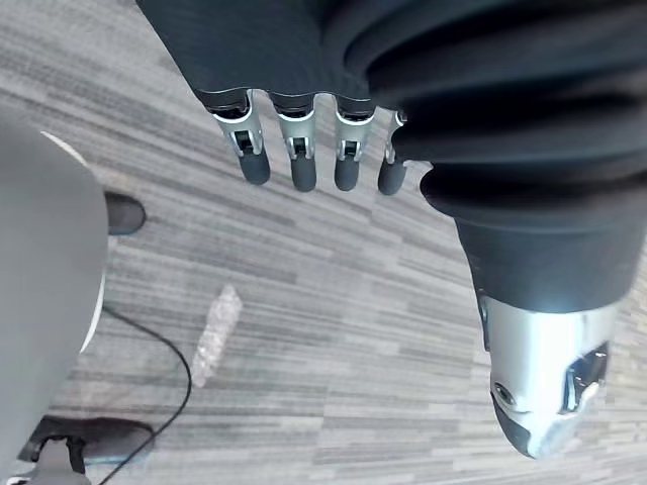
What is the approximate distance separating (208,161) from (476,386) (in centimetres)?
100.2

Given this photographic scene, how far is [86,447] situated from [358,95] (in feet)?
2.20

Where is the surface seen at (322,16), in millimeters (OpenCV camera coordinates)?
(-2, -47, 61)

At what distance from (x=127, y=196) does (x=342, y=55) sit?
0.56 m

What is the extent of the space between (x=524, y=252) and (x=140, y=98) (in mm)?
632

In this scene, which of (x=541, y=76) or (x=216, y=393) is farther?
(x=216, y=393)

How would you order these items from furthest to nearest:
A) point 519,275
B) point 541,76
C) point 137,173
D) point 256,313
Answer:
point 256,313 > point 137,173 > point 519,275 > point 541,76

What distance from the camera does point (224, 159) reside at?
58.3cm

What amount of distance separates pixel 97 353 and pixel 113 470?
202 mm

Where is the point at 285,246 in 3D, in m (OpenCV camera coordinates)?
(-0.099, -0.013, 0.649)

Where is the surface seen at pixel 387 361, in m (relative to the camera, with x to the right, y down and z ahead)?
(0.144, 0.284, 0.793)

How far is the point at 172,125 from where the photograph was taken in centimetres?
53.9

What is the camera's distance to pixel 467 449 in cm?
96.1

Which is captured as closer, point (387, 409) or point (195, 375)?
point (195, 375)

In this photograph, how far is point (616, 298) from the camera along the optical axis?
95mm

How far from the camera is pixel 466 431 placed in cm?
95.7

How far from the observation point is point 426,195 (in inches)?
3.23

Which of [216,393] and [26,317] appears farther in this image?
[216,393]

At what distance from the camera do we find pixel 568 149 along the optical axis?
0.159 ft

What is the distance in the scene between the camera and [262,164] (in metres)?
0.17

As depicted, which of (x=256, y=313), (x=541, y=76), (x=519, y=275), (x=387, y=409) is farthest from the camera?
(x=387, y=409)

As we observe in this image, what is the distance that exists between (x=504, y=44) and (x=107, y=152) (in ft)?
2.00

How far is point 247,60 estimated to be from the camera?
0.261ft
